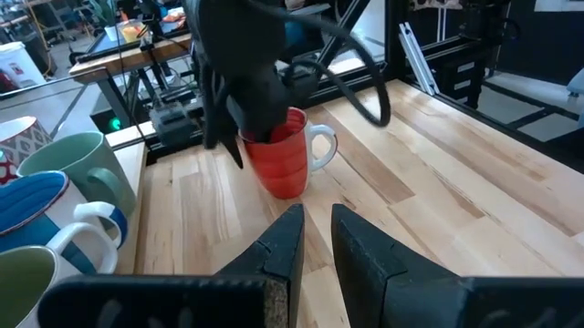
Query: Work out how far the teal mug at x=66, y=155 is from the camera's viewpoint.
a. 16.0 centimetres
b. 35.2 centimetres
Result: b. 35.2 centimetres
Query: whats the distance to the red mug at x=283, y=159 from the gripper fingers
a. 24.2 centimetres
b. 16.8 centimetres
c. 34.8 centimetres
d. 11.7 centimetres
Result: a. 24.2 centimetres
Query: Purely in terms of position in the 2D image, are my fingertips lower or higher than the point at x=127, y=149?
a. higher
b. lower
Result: b. lower
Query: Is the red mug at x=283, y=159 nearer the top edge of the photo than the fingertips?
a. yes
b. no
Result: a. yes
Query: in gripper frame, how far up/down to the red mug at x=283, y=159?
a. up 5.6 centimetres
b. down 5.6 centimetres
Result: b. down 5.6 centimetres
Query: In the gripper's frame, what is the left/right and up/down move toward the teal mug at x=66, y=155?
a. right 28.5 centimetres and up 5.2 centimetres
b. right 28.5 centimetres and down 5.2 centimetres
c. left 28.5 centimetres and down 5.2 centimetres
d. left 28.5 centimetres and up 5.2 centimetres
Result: c. left 28.5 centimetres and down 5.2 centimetres
